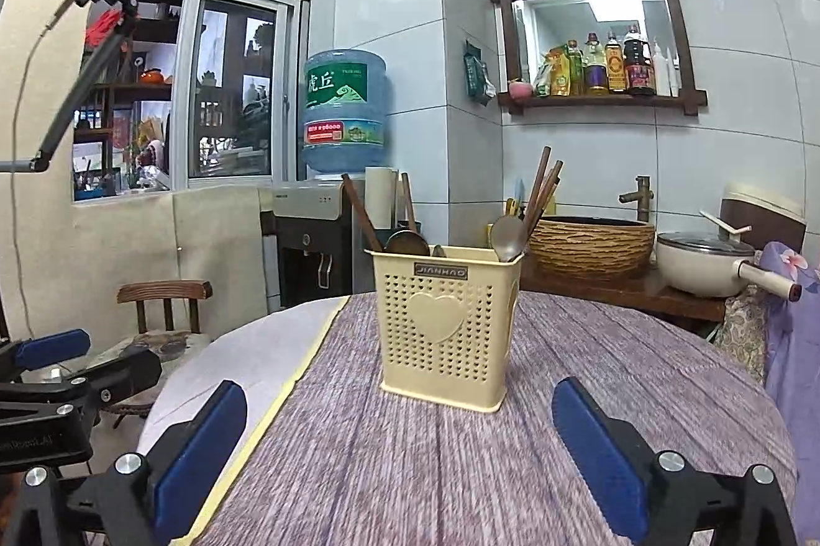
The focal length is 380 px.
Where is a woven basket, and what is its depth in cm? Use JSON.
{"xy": [568, 245], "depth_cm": 88.3}
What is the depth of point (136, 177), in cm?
97.5
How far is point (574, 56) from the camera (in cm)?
104.9
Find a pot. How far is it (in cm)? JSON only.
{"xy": [699, 265], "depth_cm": 64.7}
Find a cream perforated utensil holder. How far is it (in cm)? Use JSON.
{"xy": [444, 312], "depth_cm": 35.5}
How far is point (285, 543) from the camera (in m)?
0.197
